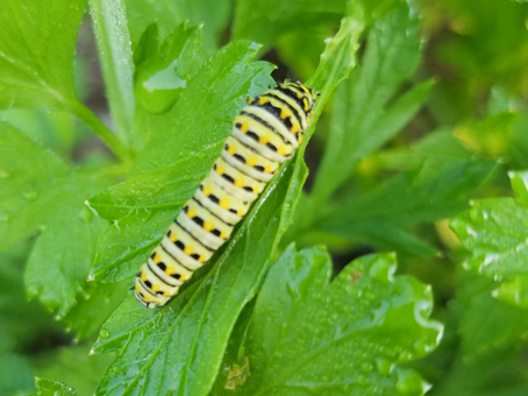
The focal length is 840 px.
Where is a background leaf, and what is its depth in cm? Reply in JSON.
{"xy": [371, 100], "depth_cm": 11.6}
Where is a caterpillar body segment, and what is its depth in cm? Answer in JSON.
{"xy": [227, 190], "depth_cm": 8.5}
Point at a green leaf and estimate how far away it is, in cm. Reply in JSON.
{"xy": [215, 284], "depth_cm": 8.9}
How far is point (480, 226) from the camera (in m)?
0.091
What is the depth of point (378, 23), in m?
0.109
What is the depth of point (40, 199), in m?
0.106
